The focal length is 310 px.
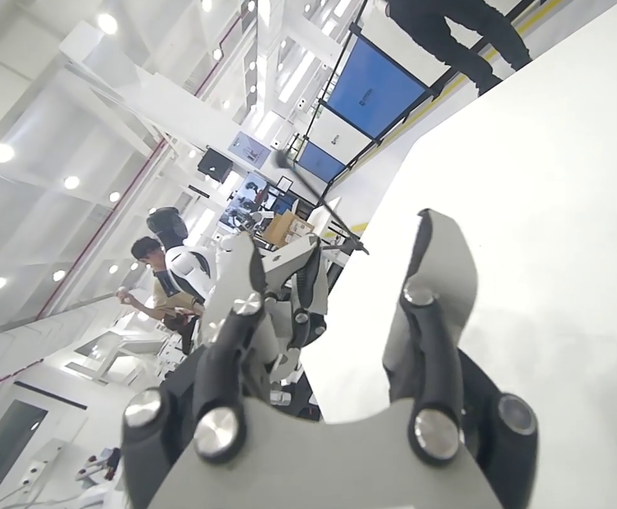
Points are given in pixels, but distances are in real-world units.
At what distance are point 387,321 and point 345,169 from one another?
487.5cm

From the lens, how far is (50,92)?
3197 millimetres

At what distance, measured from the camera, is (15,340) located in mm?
4289

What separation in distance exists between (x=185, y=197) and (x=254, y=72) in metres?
2.54

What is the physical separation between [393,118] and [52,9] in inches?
136.31

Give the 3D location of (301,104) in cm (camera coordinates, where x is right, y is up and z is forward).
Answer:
(-5.5, 273.8, 497.4)

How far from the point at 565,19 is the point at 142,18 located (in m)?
4.01

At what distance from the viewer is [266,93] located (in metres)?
4.92

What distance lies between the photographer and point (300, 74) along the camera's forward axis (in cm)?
486.0

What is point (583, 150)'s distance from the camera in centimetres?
22.2

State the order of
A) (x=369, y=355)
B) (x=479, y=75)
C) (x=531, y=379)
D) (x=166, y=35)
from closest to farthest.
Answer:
(x=531, y=379), (x=369, y=355), (x=479, y=75), (x=166, y=35)

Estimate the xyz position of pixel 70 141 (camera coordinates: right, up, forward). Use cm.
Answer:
(-291.3, 143.0, 373.9)

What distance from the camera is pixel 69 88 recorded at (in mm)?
3320

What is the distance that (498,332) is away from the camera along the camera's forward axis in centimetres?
22.0

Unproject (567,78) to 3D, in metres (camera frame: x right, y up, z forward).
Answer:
(0.296, 0.201, 0.281)

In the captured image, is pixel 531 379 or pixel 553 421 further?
pixel 531 379

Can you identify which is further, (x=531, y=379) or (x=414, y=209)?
(x=414, y=209)

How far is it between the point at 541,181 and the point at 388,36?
3031 millimetres

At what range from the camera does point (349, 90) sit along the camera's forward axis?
3336 mm

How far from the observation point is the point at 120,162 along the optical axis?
4651 millimetres

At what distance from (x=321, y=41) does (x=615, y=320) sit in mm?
5935

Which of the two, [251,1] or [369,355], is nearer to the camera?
[369,355]

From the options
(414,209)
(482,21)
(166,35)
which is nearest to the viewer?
(414,209)
